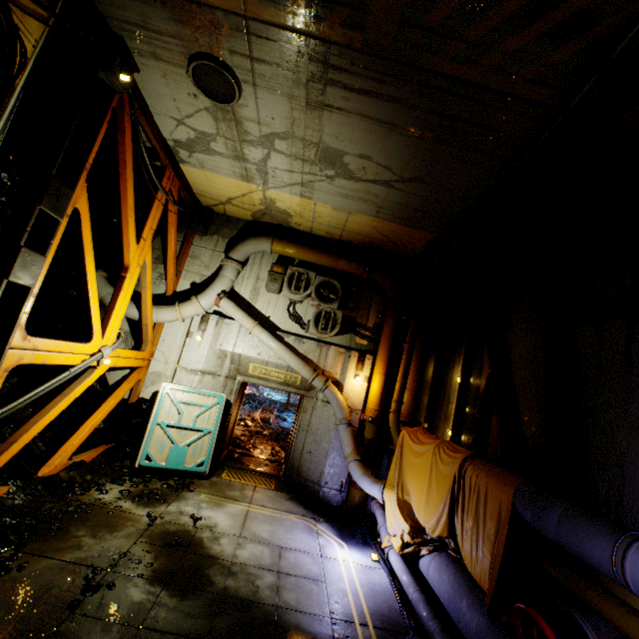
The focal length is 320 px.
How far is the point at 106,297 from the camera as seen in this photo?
8.06 meters

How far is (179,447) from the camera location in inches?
302

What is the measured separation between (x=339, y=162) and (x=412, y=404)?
6113 mm

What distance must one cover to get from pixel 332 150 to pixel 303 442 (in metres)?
7.35

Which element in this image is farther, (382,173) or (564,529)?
(382,173)

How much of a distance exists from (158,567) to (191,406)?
399 cm

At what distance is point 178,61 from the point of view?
4863 mm

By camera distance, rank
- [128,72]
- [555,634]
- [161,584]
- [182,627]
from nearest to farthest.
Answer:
1. [555,634]
2. [182,627]
3. [161,584]
4. [128,72]

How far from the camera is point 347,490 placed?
348 inches

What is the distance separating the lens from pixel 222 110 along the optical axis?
562 cm

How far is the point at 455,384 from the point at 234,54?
27.5 ft

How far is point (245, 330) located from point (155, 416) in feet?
9.96

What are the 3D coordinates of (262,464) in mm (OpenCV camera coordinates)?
(-1777, 4497, 9891)

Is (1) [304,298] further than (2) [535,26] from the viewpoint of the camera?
Yes

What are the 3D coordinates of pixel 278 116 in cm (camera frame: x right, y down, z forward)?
(-71, -346, 544)

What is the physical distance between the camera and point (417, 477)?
642 centimetres

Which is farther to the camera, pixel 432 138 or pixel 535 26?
pixel 432 138

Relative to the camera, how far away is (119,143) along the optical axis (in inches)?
223

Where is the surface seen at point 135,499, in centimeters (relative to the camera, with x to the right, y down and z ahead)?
(-350, 343, 607)

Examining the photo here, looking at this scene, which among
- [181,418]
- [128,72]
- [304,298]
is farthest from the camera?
[304,298]

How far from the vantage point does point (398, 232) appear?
27.0 ft

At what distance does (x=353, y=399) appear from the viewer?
28.9ft

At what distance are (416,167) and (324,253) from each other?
3817 mm
